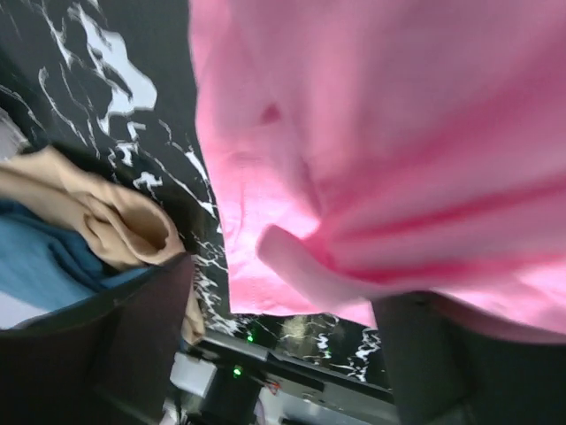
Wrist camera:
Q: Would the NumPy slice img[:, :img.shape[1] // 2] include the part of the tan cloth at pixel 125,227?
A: Yes
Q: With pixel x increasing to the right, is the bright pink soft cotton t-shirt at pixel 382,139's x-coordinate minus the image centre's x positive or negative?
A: Positive
